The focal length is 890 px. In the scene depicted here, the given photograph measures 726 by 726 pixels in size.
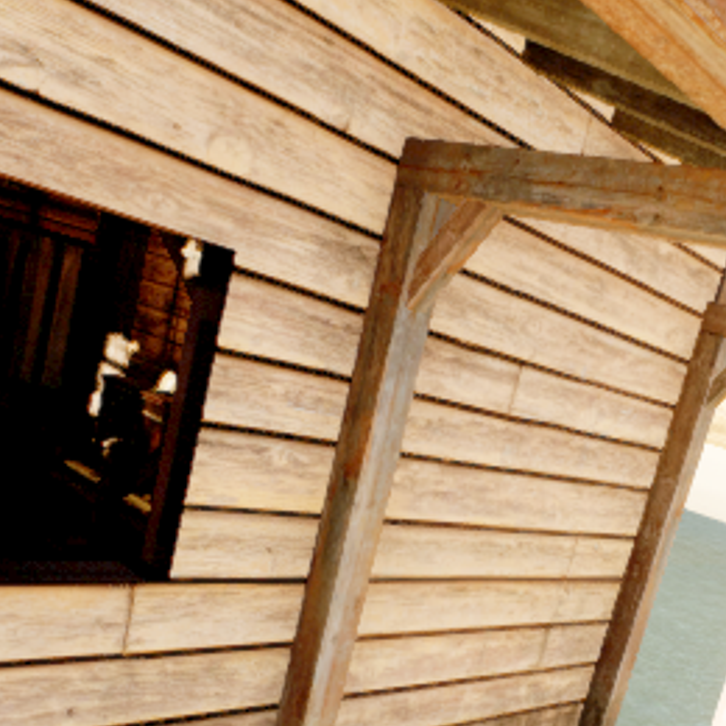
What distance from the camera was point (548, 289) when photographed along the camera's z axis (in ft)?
13.7

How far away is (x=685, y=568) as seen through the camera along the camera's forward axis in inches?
609

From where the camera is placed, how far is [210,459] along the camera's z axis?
3.22 meters

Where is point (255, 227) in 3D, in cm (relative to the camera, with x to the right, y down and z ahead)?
(-32, -40, 320)

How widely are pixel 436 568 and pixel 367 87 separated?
6.49 feet

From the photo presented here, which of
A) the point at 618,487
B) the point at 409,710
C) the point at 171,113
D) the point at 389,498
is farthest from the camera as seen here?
the point at 618,487

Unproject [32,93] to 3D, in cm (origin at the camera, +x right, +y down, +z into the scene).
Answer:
(-81, -65, 274)

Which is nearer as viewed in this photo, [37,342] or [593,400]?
[593,400]

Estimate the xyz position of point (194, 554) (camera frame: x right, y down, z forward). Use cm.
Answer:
(-58, 69, 324)

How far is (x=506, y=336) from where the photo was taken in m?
4.06

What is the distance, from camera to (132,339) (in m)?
9.89

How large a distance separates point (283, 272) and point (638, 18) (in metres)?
2.08

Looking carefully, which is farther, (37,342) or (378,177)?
(37,342)

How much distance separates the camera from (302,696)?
3496 millimetres

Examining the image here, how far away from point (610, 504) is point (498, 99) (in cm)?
225

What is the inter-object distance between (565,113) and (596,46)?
125 cm

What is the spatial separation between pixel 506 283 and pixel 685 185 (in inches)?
56.8

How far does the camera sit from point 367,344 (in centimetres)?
351

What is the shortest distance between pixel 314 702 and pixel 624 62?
8.27 feet

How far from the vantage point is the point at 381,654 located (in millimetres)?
3920

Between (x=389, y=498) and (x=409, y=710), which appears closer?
(x=389, y=498)

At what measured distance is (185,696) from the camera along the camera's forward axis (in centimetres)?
331

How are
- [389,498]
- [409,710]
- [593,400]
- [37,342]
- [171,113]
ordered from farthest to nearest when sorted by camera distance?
[37,342] → [593,400] → [409,710] → [389,498] → [171,113]
